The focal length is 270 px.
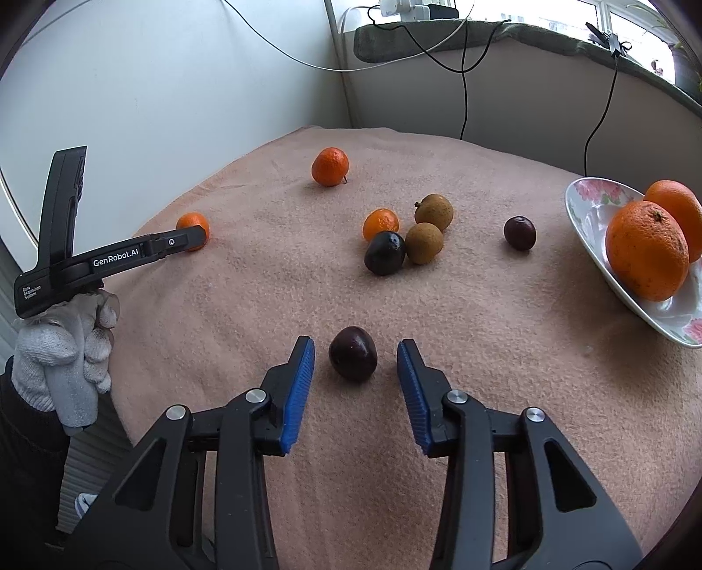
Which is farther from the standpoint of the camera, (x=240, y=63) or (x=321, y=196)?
(x=240, y=63)

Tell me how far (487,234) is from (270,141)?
39.3 centimetres

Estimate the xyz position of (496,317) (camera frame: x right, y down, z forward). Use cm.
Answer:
(7.9, 2.2, 13.3)

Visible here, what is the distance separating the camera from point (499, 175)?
23.5cm

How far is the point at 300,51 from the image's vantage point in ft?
1.20

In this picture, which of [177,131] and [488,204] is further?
[177,131]

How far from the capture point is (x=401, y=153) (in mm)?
297

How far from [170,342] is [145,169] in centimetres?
26.2

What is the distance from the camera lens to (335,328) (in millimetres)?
147

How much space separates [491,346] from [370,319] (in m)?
0.07

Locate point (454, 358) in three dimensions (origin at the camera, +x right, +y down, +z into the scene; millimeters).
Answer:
(50, 40, 121)

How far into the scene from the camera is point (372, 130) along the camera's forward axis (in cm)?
37.1

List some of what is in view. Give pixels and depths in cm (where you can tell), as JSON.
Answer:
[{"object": "small tangerine", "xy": [381, 225], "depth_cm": 18.0}, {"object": "dark plum", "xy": [353, 360], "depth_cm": 11.6}, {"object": "flowered plate", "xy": [590, 211]}]

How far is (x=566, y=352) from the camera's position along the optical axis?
10.6 cm

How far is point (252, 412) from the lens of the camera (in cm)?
6.6

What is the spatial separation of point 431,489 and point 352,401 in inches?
2.19

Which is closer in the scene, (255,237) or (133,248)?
(133,248)

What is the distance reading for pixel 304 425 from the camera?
11.1 centimetres
